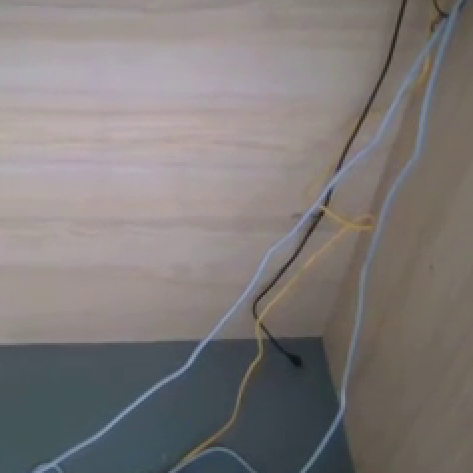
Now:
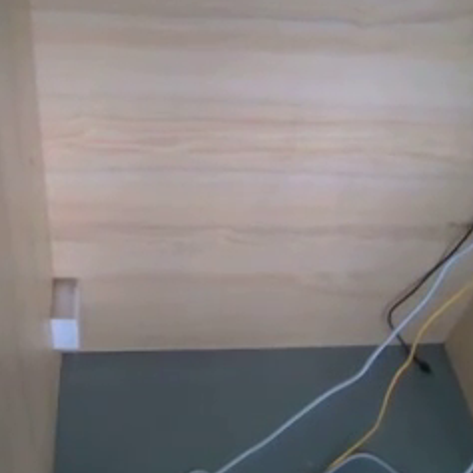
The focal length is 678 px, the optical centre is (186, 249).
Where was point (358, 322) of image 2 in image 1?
[218, 315]
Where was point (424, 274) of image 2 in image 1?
[283, 267]
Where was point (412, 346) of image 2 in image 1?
[288, 341]
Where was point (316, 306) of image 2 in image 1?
[179, 299]
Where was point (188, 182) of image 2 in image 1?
[13, 172]
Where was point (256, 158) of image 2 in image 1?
[75, 148]
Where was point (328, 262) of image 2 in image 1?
[179, 254]
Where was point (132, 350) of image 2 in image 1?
[2, 342]
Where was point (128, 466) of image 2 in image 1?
out of view
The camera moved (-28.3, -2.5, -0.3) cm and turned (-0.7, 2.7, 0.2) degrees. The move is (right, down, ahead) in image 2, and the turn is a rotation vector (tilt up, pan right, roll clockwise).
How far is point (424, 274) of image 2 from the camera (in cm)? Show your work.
Same point in image 1: (283, 267)
Lens distortion: small
Corrected for the turn = (283, 267) rotated by (0.7, -2.7, -0.2) degrees = (251, 258)
Shift in x = 251 - 424 = -173 px
Pixels from centre = 251 - 186 = 65 px
Depth = (focal length * move right - pixels from centre * move ahead) / shift = (678 * (-28.3) - 65 * (-0.3)) / (-173) = (-19187.4 - (-19.5)) / (-173) = -19167.9 / (-173) = 110.8 cm
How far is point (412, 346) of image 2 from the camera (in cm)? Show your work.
Same point in image 1: (288, 341)
Lens distortion: small
Corrected for the turn = (288, 341) rotated by (0.7, -2.7, -0.2) degrees = (256, 332)
Shift in x = 256 - 412 = -156 px
Pixels from centre = 256 - 186 = 70 px
Depth = (focal length * move right - pixels from centre * move ahead) / shift = (678 * (-28.3) - 70 * (-0.3)) / (-156) = (-19187.4 - (-21)) / (-156) = -19166.4 / (-156) = 122.9 cm
